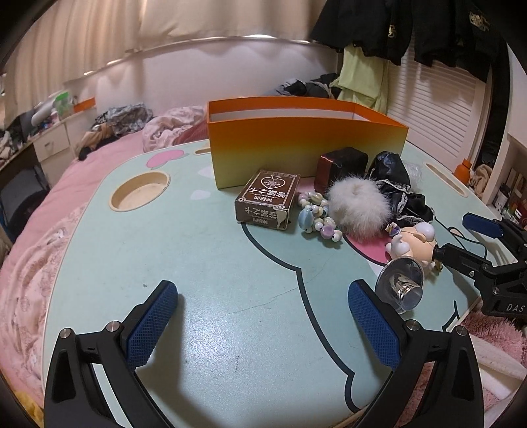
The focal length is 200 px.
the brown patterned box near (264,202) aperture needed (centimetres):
4.0
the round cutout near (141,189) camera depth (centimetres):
20.6
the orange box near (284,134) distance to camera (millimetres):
166
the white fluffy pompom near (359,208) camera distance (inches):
5.2
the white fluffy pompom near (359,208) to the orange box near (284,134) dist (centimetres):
9.1
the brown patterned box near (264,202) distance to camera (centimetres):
14.2
